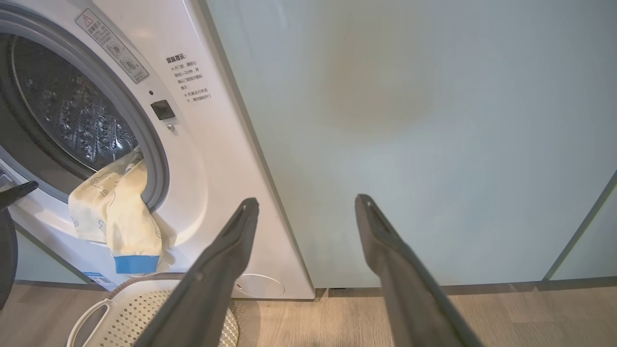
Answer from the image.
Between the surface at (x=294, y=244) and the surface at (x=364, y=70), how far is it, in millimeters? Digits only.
298
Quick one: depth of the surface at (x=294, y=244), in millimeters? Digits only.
404
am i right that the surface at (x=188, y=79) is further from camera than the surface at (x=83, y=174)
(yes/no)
No
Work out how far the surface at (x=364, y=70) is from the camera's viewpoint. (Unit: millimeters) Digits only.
217
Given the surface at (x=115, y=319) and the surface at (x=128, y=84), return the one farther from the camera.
surface at (x=115, y=319)
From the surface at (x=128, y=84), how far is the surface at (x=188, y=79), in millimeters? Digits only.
94
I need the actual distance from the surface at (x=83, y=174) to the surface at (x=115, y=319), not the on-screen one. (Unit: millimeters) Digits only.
327
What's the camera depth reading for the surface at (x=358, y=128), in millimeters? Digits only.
254
